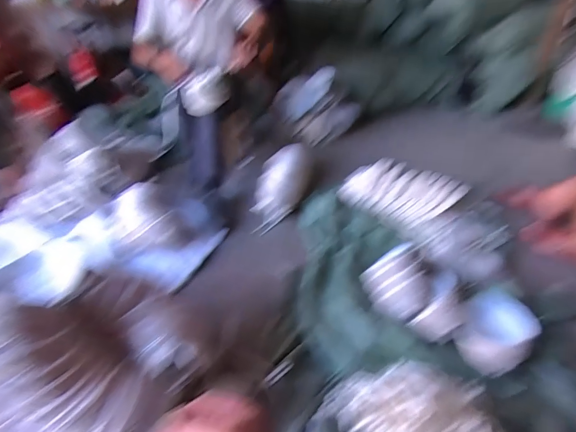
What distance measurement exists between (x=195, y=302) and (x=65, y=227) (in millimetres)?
900

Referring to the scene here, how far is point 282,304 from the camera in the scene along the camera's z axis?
1.061 meters

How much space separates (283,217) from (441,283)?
69.7cm

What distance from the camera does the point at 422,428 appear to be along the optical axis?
646 millimetres

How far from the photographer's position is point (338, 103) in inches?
81.55

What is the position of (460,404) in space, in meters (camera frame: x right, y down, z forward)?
(0.376, 0.411, 0.713)

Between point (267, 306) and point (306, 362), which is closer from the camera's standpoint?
point (306, 362)

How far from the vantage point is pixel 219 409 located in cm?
27.4

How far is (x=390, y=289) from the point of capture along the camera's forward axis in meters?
0.981

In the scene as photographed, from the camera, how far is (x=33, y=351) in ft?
1.847

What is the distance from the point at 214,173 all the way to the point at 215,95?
371 mm

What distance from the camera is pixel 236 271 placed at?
1218 millimetres

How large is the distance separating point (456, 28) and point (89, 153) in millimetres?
2525

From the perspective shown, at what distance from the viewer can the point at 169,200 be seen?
5.548 ft

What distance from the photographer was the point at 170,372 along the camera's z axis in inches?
27.01

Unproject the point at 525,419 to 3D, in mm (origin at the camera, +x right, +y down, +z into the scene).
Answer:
(572, 489, 784)

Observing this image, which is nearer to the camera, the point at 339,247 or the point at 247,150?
the point at 339,247

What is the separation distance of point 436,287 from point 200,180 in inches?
45.00

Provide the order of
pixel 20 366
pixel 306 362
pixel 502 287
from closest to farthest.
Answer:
pixel 20 366 < pixel 306 362 < pixel 502 287

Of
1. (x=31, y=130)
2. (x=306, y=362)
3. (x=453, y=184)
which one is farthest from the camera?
(x=31, y=130)

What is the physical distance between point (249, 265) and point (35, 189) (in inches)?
43.56

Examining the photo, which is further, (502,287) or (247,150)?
(247,150)

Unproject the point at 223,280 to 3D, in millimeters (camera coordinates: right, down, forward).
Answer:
(-224, 225, 1170)
